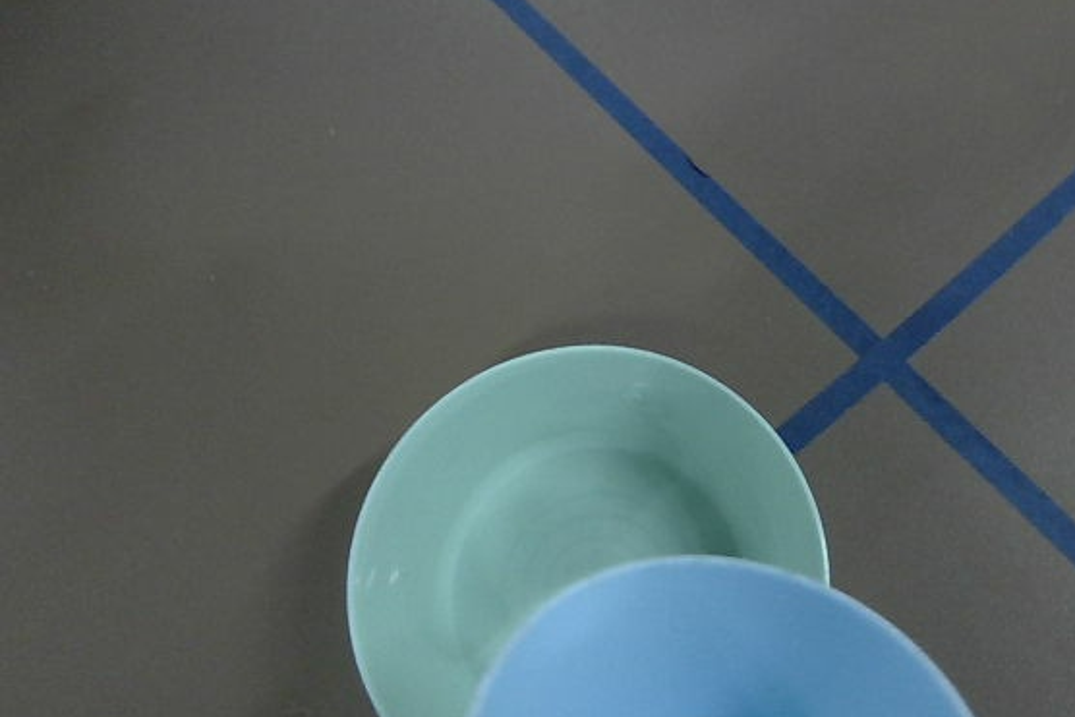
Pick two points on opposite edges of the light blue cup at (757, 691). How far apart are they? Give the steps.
Actual size ≈ 8.5 cm
Endpoints: (480, 691), (956, 691)
Size in pixels = 956 - 480 = 476 px
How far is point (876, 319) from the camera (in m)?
0.291
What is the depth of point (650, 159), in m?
0.319
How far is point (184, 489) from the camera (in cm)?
28.3
